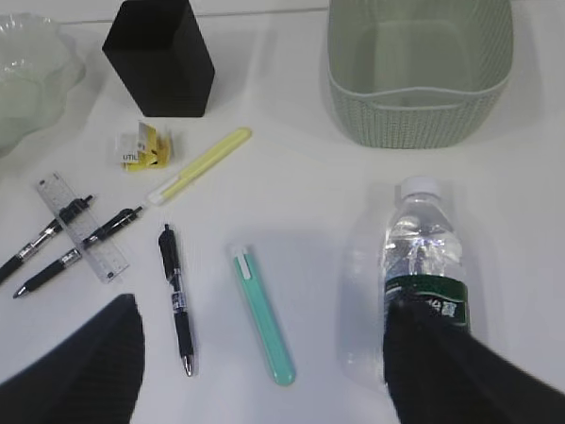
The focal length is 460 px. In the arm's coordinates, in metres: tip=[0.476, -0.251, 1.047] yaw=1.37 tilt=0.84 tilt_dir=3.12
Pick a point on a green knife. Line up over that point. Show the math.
Green knife: at (263, 312)
Where the gripper would land: (320, 371)
Error right in the picture ≈ -0.045 m
Error up in the picture ≈ 0.048 m
Picture right, in the arm's axes = (cos(yaw), sin(yaw)) = (cos(1.37), sin(1.37)) = (0.199, 0.980)
Picture up, in the arm's axes = (-sin(yaw), cos(yaw)) = (-0.980, 0.199)
Move = error right * picture right + error up * picture up = -0.045 * (0.199, 0.980) + 0.048 * (-0.980, 0.199) = (-0.056, -0.035) m
Target = tip + move = (0.476, -0.251) + (-0.056, -0.035) = (0.420, -0.286) m
Length of the move = sqrt((-0.056)^2 + (-0.035)^2) = 0.066 m
Lined up already (within 0.02 m)? 0.066 >= 0.02, so no
